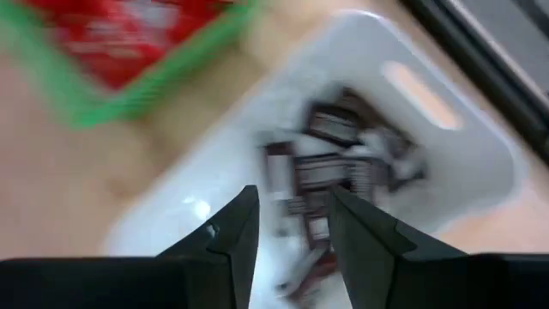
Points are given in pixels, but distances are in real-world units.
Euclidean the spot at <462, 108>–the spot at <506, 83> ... 10.2 centimeters.
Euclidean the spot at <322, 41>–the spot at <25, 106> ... 23.4 centimeters.
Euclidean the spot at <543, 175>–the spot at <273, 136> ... 22.7 centimeters.
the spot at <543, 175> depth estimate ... 22.9 centimeters.
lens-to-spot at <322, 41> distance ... 15.4 centimeters.
